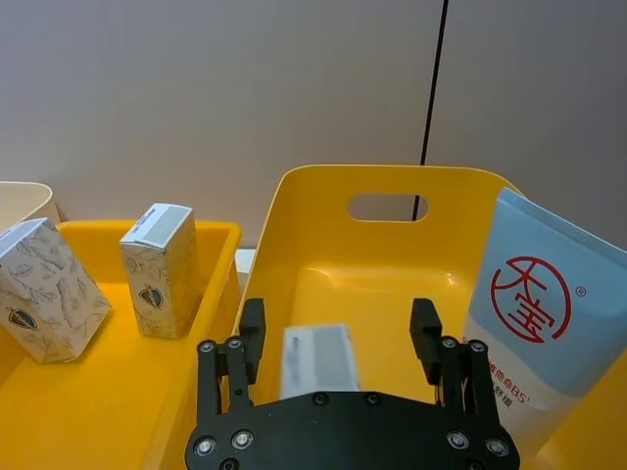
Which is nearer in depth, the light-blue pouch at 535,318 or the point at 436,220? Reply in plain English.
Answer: Looks like the light-blue pouch at 535,318.
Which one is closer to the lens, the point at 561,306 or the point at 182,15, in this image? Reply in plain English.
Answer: The point at 561,306 is closer.
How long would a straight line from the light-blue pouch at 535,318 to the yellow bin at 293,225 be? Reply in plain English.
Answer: Roughly 24.0 cm in a straight line.
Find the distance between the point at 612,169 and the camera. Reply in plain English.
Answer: Roughly 38.6 cm from the viewpoint.
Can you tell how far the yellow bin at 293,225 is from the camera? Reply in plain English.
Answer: 37.2 cm from the camera.
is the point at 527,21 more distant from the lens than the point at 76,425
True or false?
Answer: true
